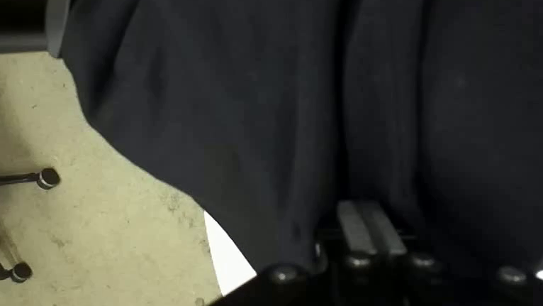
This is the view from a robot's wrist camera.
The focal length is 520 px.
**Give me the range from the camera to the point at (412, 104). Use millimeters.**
150 mm

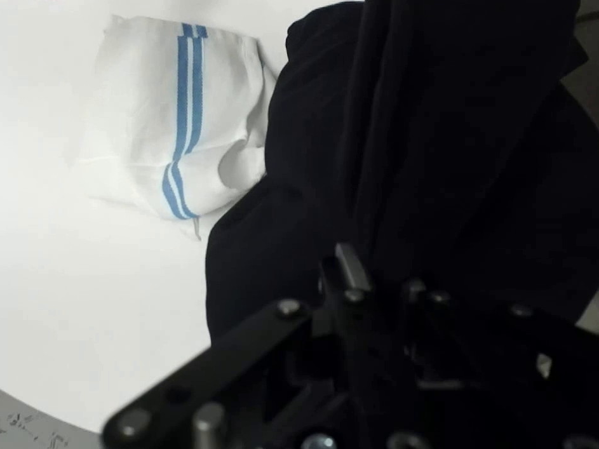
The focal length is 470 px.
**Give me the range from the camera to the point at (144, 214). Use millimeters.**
540 mm

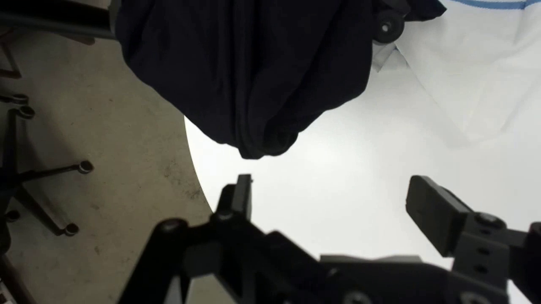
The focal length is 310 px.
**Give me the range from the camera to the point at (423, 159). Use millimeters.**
490 mm

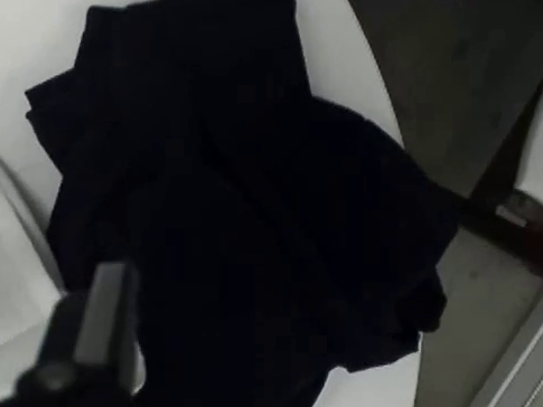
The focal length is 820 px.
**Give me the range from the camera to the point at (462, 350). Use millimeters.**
1533 mm

